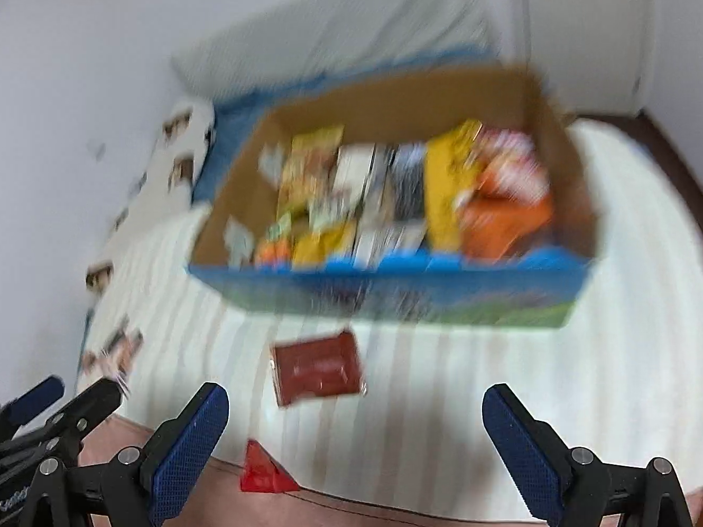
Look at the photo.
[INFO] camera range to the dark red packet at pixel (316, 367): 288 mm
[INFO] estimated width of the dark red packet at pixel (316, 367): 56 mm
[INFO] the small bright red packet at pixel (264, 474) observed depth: 259 mm
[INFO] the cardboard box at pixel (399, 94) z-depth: 304 mm
